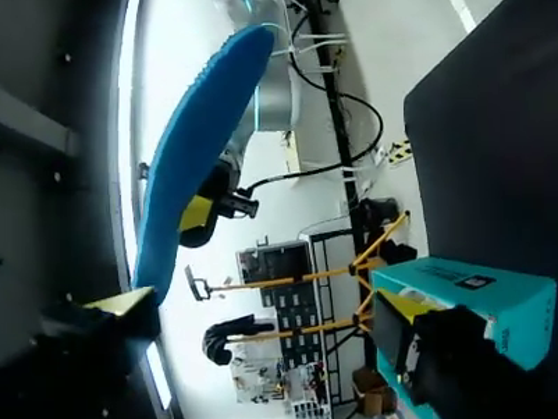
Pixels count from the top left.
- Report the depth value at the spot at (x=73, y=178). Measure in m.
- Depth: 2.770 m.
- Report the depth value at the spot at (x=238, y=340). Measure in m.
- Depth: 2.439 m.
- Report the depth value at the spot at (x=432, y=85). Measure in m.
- Depth: 0.523 m.
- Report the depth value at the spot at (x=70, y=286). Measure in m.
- Depth: 2.666 m.
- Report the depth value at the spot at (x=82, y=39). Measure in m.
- Depth: 2.790 m.
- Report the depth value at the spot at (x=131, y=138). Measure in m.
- Depth: 3.037 m.
